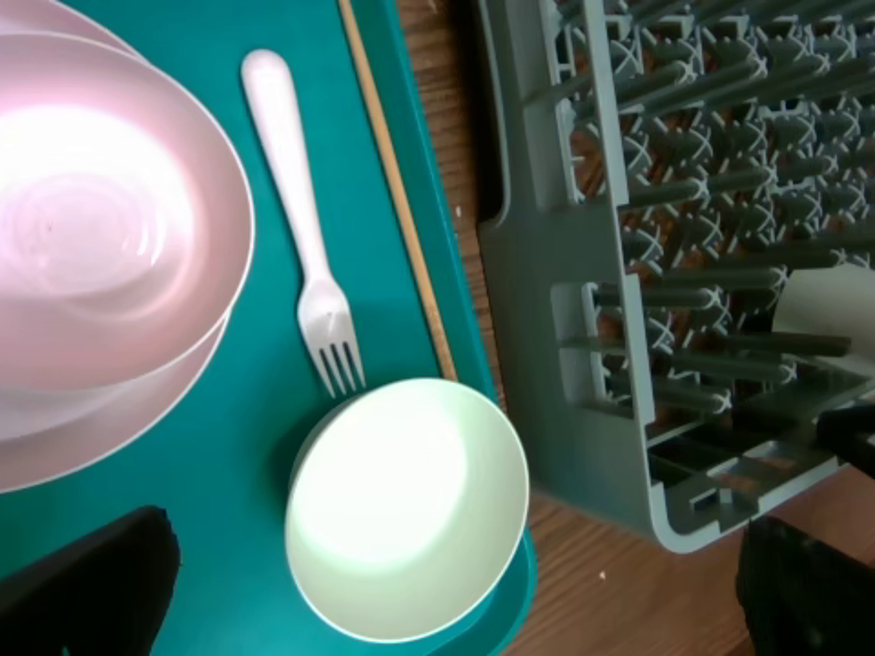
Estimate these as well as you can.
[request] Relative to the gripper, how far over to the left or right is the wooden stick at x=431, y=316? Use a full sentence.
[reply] For the fingers to line up with the wooden stick at x=431, y=316, the hand should shift 15 millimeters left.
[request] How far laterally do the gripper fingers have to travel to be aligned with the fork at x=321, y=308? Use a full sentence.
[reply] The arm's lateral step to align the jaws with the fork at x=321, y=308 is 65 millimeters left.
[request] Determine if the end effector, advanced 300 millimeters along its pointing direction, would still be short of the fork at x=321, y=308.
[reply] No.
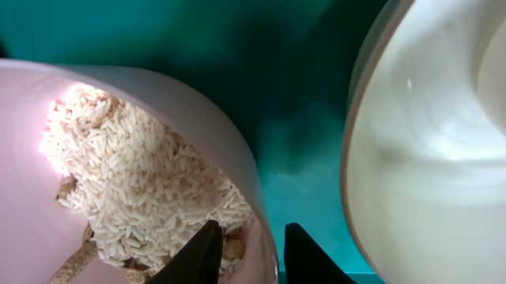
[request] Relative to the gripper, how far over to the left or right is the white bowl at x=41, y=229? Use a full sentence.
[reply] For the fingers to line up with the white bowl at x=41, y=229, the hand should shift 94 millimeters left.
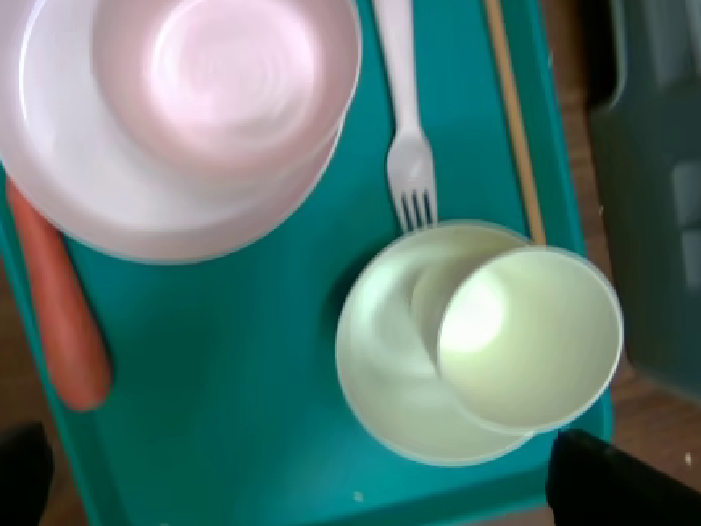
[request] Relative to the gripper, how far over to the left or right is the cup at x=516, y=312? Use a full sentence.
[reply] For the fingers to line up with the cup at x=516, y=312, the hand should shift 116 millimeters right.
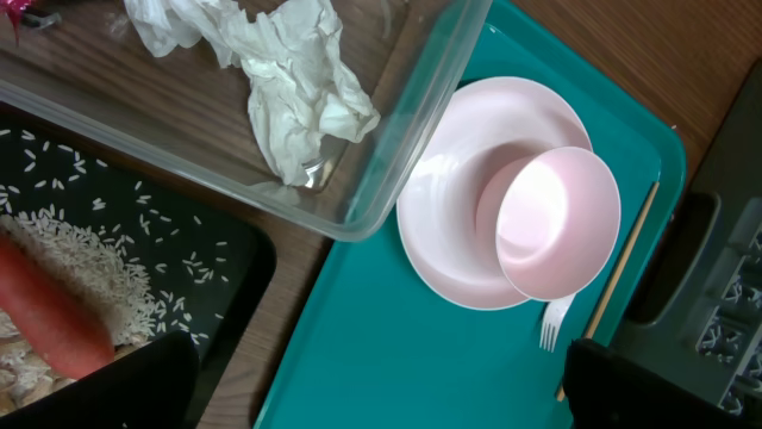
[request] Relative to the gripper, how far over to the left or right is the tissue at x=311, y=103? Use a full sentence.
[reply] For the fingers to line up with the tissue at x=311, y=103, the hand should shift 47 millimeters left.
